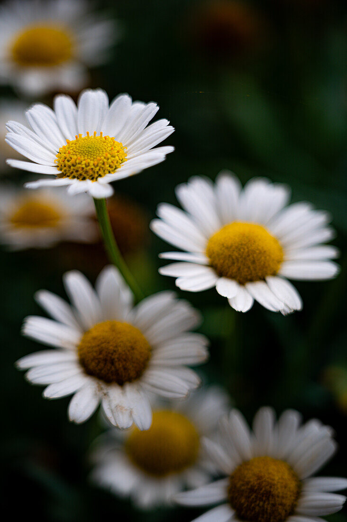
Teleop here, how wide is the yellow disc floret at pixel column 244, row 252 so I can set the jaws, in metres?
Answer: Around 0.016 m, I'd say.
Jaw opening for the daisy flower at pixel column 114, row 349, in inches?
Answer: About 1.5 in across.
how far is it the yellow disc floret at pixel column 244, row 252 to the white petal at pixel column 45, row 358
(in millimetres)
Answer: My estimate is 46 mm.
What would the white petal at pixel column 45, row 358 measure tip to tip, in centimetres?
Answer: Estimated 1.2 cm.
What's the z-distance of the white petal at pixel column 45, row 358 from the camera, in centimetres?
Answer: The camera is 15.8 cm from the white petal at pixel column 45, row 358.
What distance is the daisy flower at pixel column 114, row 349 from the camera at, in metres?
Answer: It's about 0.160 m away.
